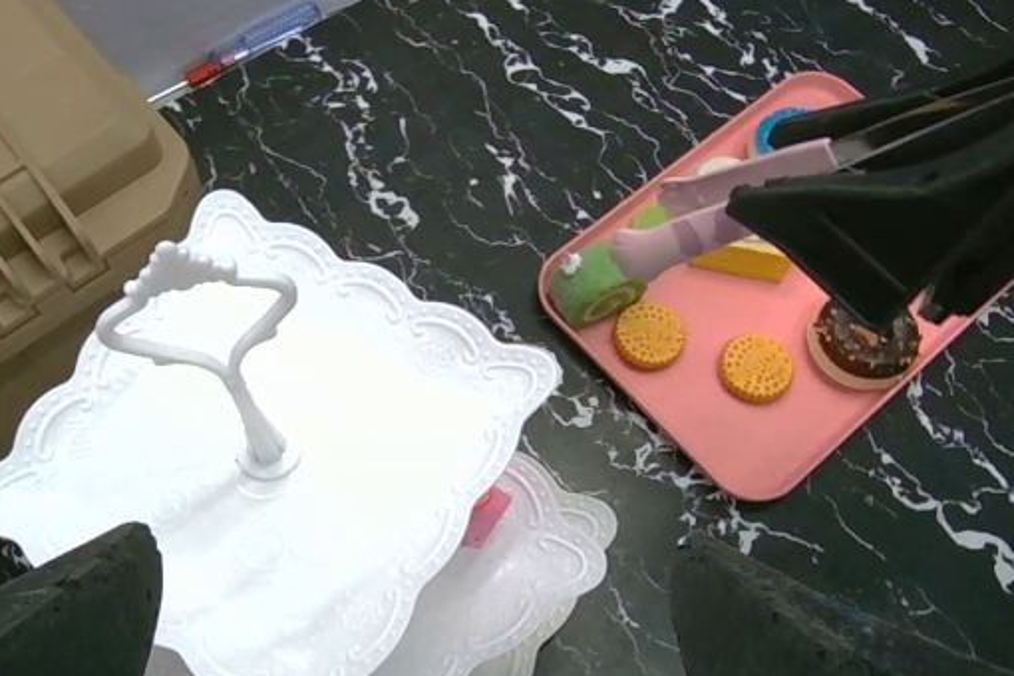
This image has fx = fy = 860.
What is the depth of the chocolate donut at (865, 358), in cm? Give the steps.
True size ≈ 6.7 cm
Edges: (808, 339), (916, 356)
Size in the image = √((916 − 808)² + (356 − 339)²) = 109 px
Depth = focal length × true size / size in the image = 860 × 6.7 / 109 = 52.9 cm
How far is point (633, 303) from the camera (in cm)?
58.3
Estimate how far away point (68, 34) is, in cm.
42.4
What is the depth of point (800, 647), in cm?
9.9
